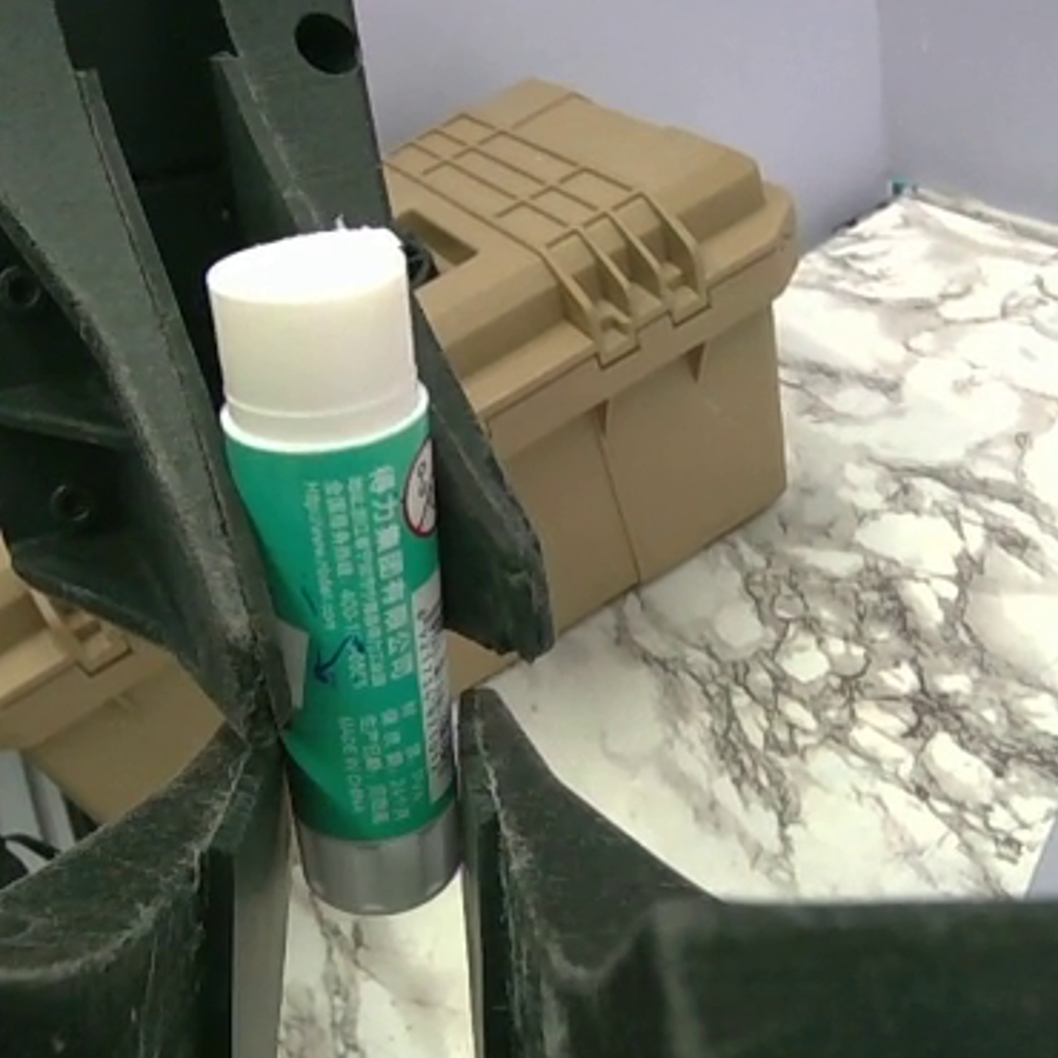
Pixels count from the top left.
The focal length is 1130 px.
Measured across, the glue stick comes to 1.6 centimeters.
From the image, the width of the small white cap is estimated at 1.7 centimeters.
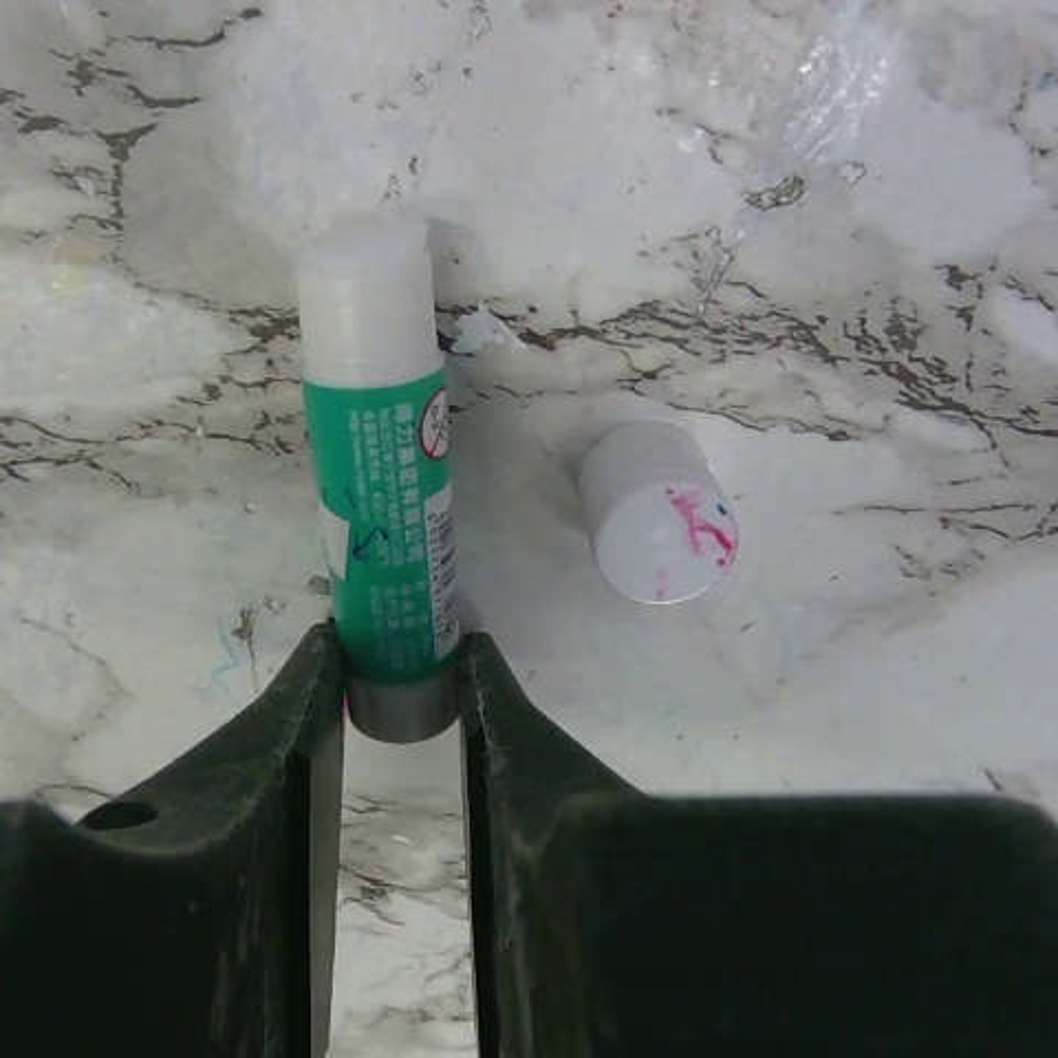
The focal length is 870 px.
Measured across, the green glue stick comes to 1.8 centimeters.
